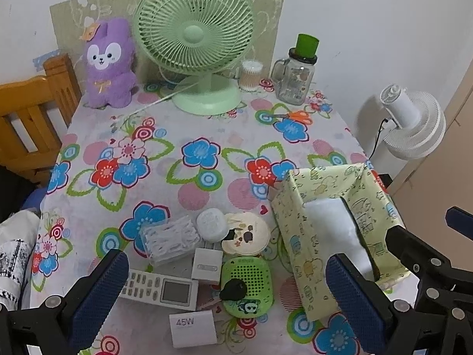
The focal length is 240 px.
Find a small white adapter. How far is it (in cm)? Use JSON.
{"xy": [207, 263], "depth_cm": 31.5}
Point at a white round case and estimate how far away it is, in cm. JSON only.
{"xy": [211, 224], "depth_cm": 35.1}
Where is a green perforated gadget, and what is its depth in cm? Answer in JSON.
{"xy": [247, 281], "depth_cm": 31.8}
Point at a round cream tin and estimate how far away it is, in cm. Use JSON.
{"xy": [246, 234], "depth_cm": 36.2}
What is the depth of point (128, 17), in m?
0.45
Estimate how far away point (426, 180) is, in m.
1.03
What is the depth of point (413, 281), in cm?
32.4
